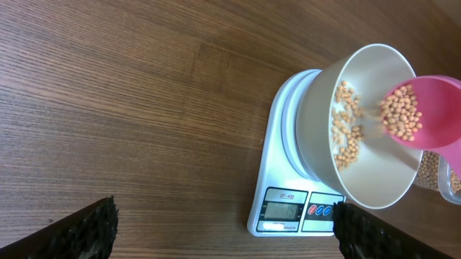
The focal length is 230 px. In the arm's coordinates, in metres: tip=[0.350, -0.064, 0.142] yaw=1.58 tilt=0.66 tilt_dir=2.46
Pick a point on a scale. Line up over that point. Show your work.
Scale: pixel (293, 201)
Where the gripper would land: (160, 167)
Gap right in the picture ≈ 0.160 m
Gap up in the picture ≈ -0.046 m
Picture right, in the arm's axes = (cos(yaw), sin(yaw)) = (cos(1.58), sin(1.58)) = (-0.009, 1.000)
Picture up, in the arm's axes = (-sin(yaw), cos(yaw)) = (-1.000, -0.009)
Move = gap right × picture right + gap up × picture up = 0.160 × (-0.009, 1.000) + (-0.046) × (-1.000, -0.009) = (0.045, 0.160) m
Goal = tip + move = (0.350, -0.064) + (0.045, 0.160) = (0.395, 0.096) m
Distance to move = √(0.045² + 0.160²) = 0.166 m
Lined up before the move (within 0.02 m)? 0.166 ≥ 0.02, so no
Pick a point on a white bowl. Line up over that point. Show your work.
White bowl: pixel (375, 180)
Where the gripper would land: (160, 167)
Gap right in the picture ≈ 0.238 m
Gap up in the picture ≈ -0.017 m
Picture right, in the arm's axes = (cos(yaw), sin(yaw)) = (cos(1.58), sin(1.58)) = (-0.009, 1.000)
Picture up, in the arm's axes = (-sin(yaw), cos(yaw)) = (-1.000, -0.009)
Move = gap right × picture right + gap up × picture up = 0.238 × (-0.009, 1.000) + (-0.017) × (-1.000, -0.009) = (0.015, 0.238) m
Goal = tip + move = (0.350, -0.064) + (0.015, 0.238) = (0.365, 0.174) m
Distance to move = √(0.015² + 0.238²) = 0.238 m
Lined up before the move (within 0.02 m)? 0.238 ≥ 0.02, so no
